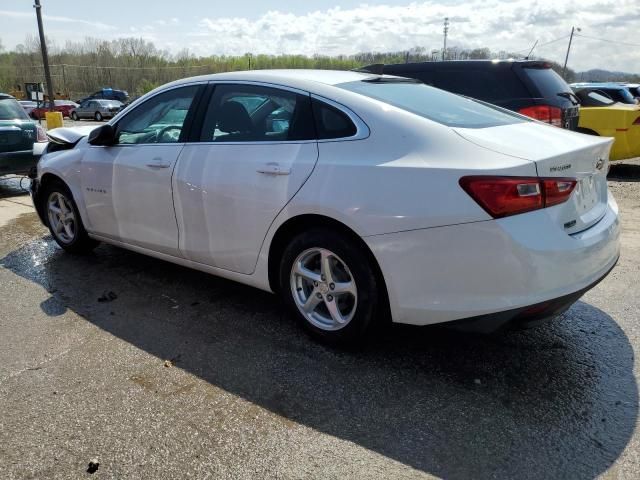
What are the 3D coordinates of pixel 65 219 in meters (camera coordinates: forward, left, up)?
(5.18, 2.41, 0.19)

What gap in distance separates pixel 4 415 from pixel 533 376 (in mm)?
2771

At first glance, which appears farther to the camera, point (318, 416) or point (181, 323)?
point (181, 323)

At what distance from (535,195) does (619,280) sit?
2346 millimetres

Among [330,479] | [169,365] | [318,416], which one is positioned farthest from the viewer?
[169,365]

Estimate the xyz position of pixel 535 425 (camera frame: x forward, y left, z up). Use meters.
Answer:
(2.58, -1.02, -0.87)

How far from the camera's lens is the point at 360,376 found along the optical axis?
119 inches

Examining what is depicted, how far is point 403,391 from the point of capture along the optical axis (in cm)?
288

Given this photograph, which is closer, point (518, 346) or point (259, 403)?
point (259, 403)

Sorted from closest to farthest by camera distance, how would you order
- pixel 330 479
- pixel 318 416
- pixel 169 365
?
pixel 330 479
pixel 318 416
pixel 169 365

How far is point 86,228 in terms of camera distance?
16.1 feet

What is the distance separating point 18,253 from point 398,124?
4284mm

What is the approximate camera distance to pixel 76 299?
421 centimetres

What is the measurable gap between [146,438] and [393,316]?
4.52ft

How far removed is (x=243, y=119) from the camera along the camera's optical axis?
367 centimetres

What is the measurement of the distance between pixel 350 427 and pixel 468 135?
5.26 ft

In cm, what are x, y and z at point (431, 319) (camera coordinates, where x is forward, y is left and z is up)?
(286, -58, -42)

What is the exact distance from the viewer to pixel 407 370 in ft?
10.1

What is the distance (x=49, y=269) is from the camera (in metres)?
4.93

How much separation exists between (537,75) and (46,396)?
6.22m

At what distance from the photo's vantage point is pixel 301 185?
3.15 metres

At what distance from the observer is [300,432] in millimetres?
2570

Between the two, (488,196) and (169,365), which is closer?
(488,196)
